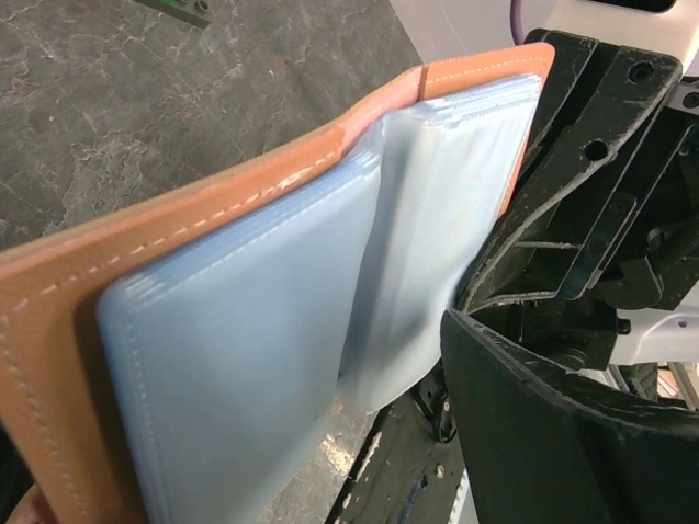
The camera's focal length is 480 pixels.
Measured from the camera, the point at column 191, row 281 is 2.4 inches away.
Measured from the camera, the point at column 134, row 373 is 2.3 inches away.
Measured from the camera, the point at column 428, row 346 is 6.4 inches away.
